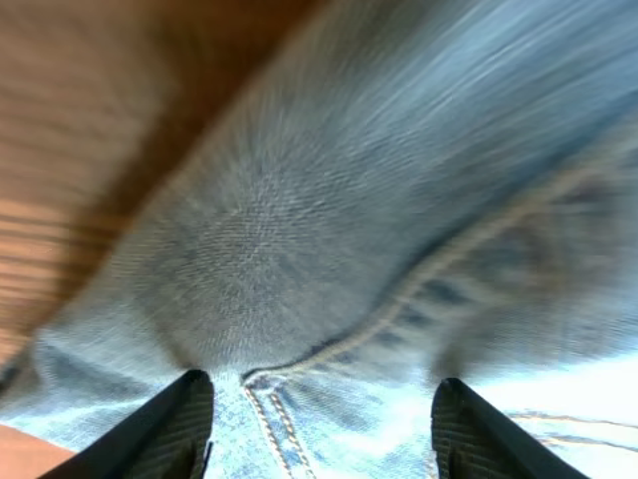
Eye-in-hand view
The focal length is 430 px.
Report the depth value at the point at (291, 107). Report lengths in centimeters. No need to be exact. 7 centimeters.
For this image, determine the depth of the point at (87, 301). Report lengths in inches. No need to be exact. 4 inches.
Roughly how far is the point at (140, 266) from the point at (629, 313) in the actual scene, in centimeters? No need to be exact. 11 centimeters.
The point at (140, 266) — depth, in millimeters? 100 millimeters.
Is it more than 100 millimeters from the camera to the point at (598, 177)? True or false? False.
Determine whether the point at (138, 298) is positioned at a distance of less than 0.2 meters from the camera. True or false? True.
